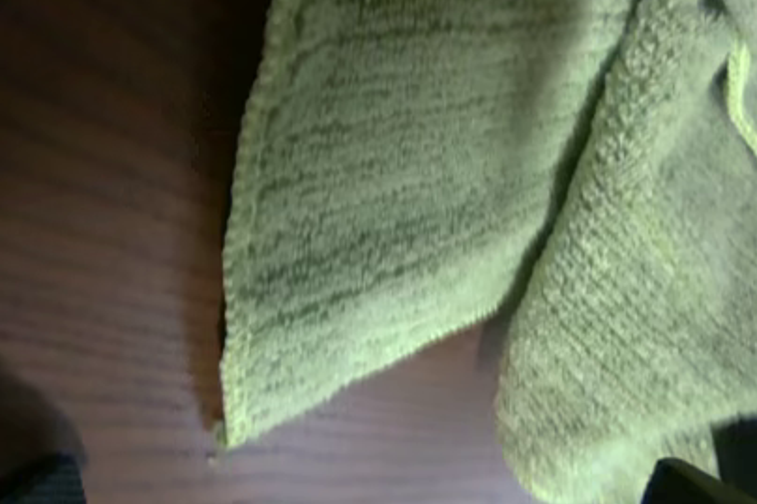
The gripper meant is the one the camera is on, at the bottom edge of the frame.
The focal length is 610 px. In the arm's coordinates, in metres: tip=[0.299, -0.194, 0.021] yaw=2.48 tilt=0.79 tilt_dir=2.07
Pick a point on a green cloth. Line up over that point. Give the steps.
Green cloth: at (446, 160)
Going straight down, the gripper lands at: (250, 383)
Error right in the picture ≈ 0.052 m
Error up in the picture ≈ 0.024 m
Picture right, in the arm's axes = (cos(yaw), sin(yaw)) = (cos(2.48), sin(2.48)) = (-0.789, 0.614)
Picture up, in the arm's axes = (-sin(yaw), cos(yaw)) = (-0.614, -0.789)
Move = error right × picture right + error up × picture up = 0.052 × (-0.789, 0.614) + 0.024 × (-0.614, -0.789) = (-0.056, 0.013) m
New position = tip + move = (0.299, -0.194) + (-0.056, 0.013) = (0.243, -0.181) m
Length of the move = √((-0.056)² + 0.013²) = 0.057 m
Lined up already (within 0.02 m)? 0.057 ≥ 0.02, so no
